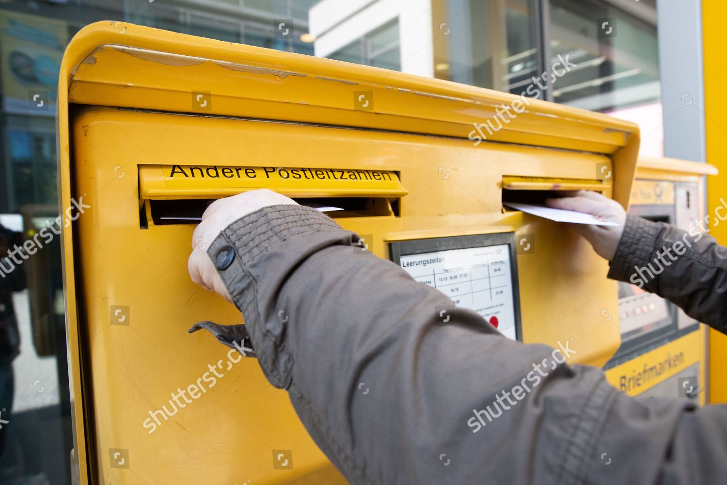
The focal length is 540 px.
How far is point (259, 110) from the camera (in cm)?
64.0
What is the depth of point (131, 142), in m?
0.57
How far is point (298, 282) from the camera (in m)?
0.49
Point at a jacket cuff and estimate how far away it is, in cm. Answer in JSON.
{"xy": [245, 284], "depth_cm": 50.4}
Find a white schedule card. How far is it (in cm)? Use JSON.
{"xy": [470, 281], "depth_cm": 79.4}
